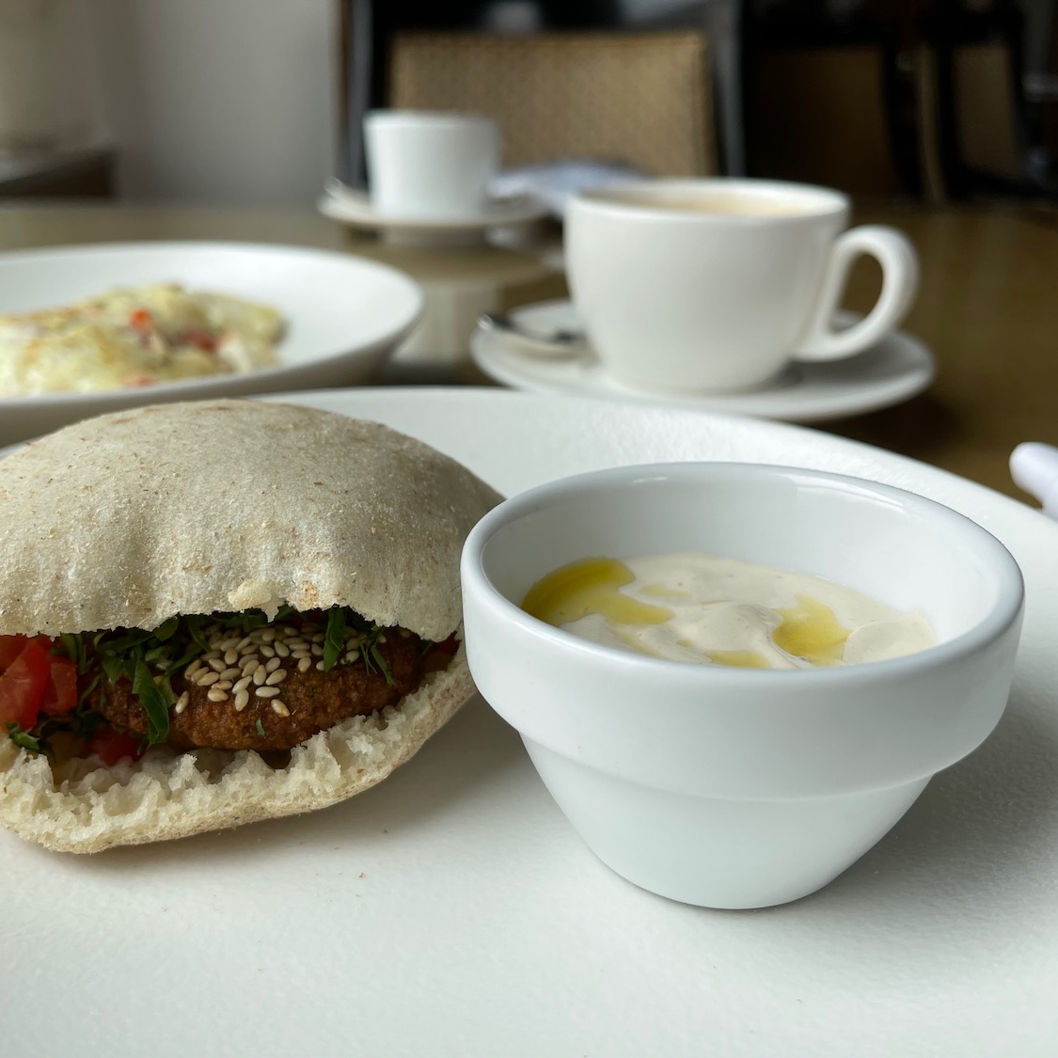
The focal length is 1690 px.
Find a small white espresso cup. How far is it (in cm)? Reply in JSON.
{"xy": [725, 278], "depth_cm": 45.3}
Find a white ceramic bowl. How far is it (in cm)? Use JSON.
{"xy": [742, 730], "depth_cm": 27.0}
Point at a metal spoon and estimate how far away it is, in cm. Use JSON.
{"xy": [534, 338], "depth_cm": 49.5}
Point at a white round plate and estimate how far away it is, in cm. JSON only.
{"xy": [776, 402], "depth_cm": 45.9}
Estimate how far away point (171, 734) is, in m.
0.324
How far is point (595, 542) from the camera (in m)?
0.318
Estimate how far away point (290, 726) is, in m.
0.320
